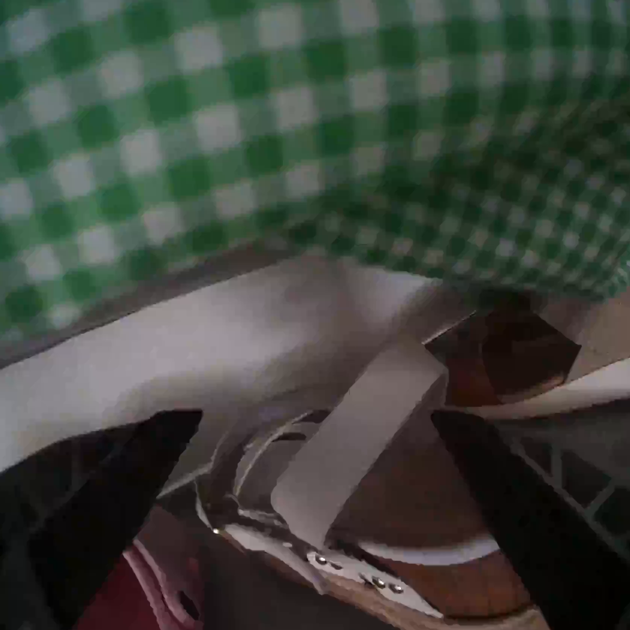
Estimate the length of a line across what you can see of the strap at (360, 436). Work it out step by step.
Real size ~ 6.9 cm
Endpoints: (288, 527), (428, 352)
Apparent size = sqrt((428 - 288)**2 + (527 - 352)**2) = 224 px
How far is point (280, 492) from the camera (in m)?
0.11
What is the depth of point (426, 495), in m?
0.12
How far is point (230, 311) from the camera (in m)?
0.34
